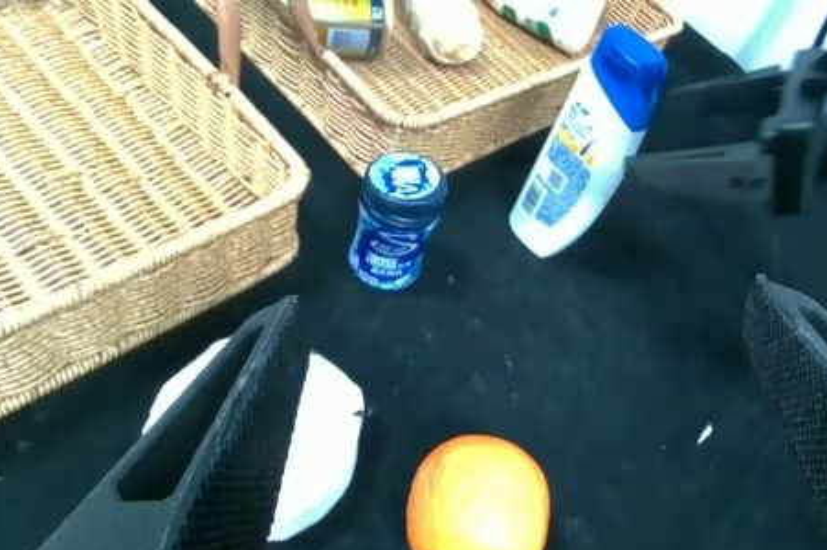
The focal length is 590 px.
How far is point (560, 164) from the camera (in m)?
0.395
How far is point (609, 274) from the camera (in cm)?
47.2
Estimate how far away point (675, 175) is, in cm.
31.5
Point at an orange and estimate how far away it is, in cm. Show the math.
Position in the image: (481, 516)
Edges: (408, 504), (550, 524)
Span in the image = sqrt((550 - 408)^2 + (524 - 504)^2) = 143 px
Real span ≈ 6.9 cm
Distance from the camera = focal length * real span / span in the image = 590 * 6.9 / 143 = 28.5 cm
